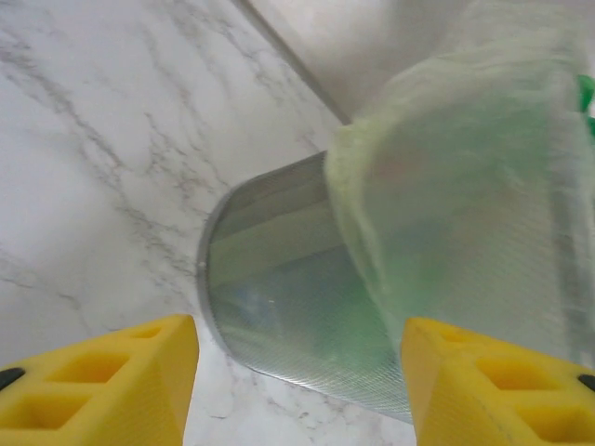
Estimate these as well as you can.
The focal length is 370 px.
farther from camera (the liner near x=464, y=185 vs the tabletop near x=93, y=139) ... The tabletop
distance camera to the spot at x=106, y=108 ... 289mm
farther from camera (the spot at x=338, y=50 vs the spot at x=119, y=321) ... The spot at x=338, y=50
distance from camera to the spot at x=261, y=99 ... 421mm
